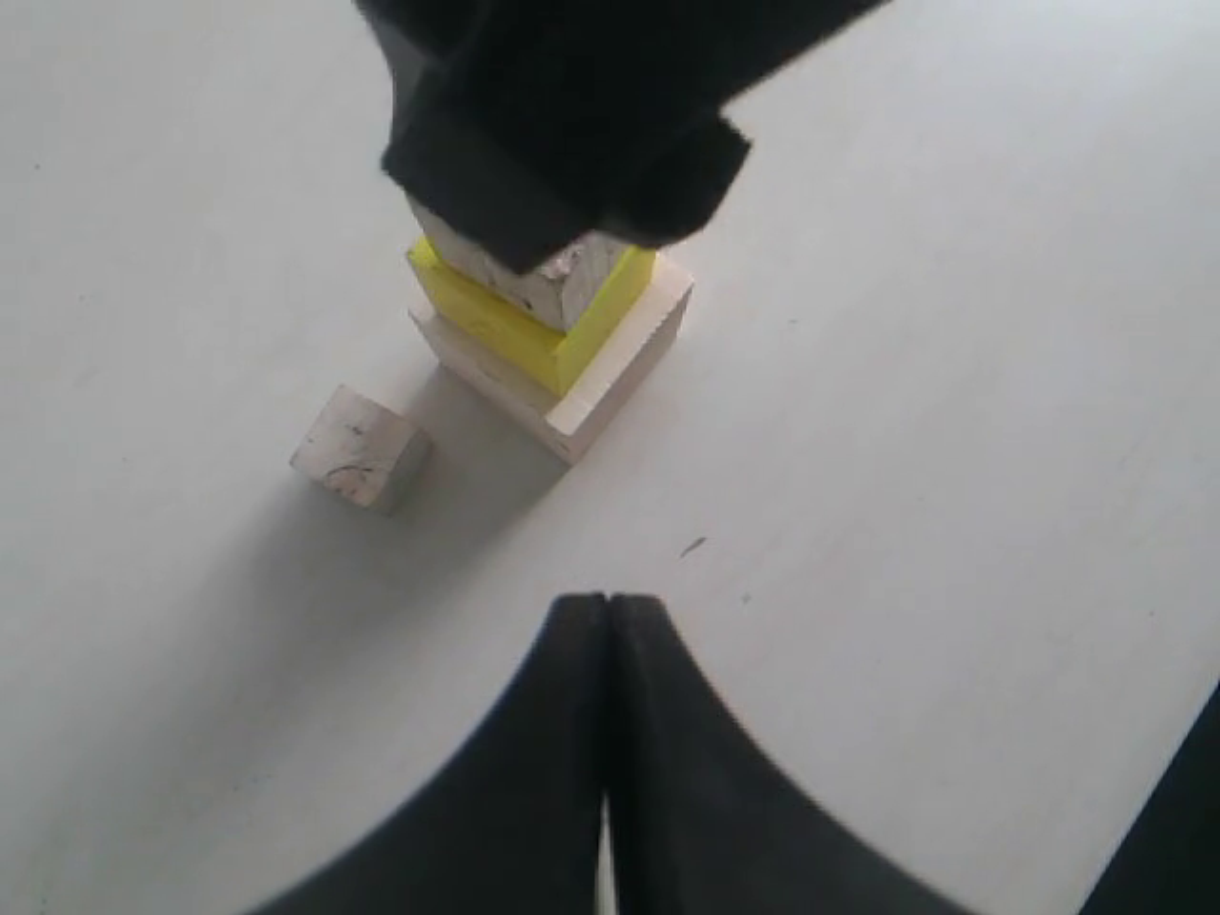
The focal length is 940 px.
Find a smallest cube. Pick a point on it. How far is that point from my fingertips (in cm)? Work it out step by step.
Where the fingertips would meet: pixel (619, 664), depth: about 12.0 cm
Smallest cube: pixel (366, 452), depth: about 38.5 cm
Forward = object depth - fingertip depth = 38.5 - 12.0 = 26.5 cm
Right of the fingertips: about -10.0 cm
Down from the fingertips: about -1.6 cm
Straight-line distance = sqrt(forward^2 + right^2 + down^2) = sqrt(26.5^2 + (-10.0)^2 + (-1.6)^2) = 28.4 cm
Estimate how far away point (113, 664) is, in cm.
40.5
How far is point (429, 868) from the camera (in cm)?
6.2
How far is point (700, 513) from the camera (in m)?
0.421
